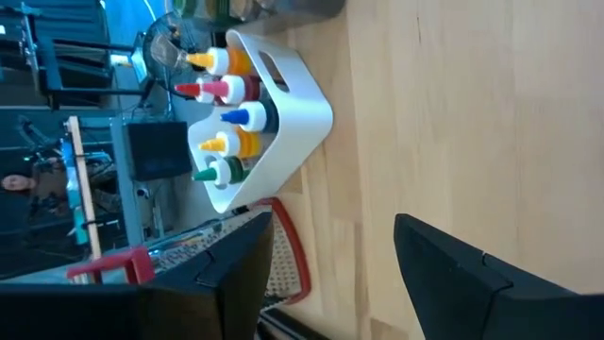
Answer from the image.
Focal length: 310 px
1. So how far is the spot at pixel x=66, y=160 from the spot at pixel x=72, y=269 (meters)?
2.748 m
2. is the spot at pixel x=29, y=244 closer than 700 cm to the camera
yep
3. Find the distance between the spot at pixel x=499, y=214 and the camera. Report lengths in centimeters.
22.7 cm
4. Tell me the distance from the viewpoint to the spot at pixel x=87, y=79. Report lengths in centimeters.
297.6 cm
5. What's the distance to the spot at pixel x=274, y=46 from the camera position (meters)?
0.338 m
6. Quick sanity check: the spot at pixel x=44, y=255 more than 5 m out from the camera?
nope
